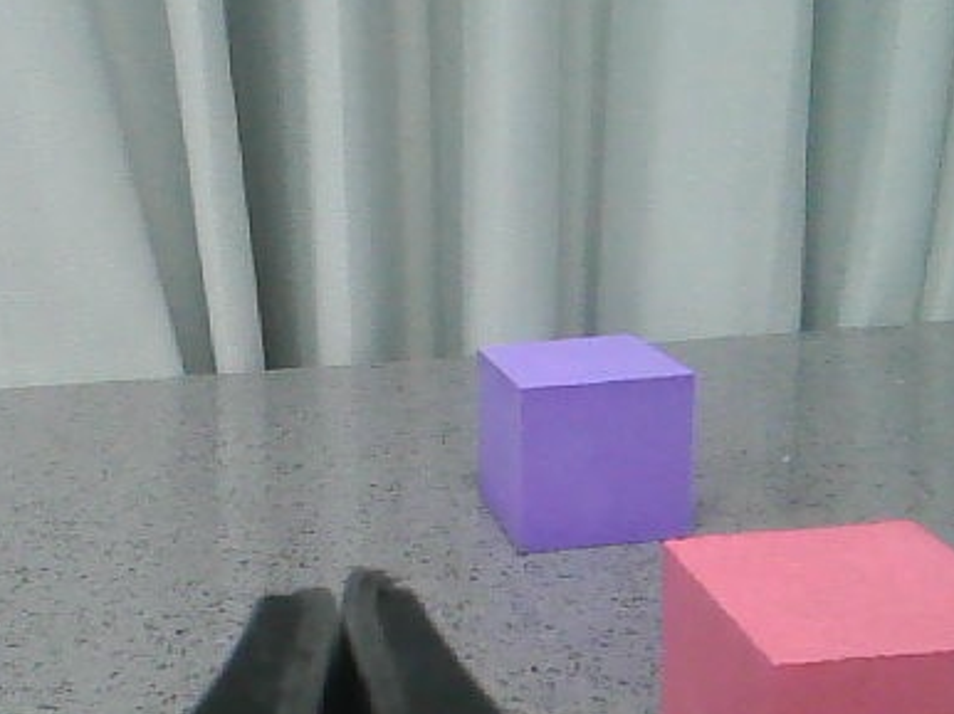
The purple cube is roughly 78 millimetres across.
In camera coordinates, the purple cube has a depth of 406 millimetres.
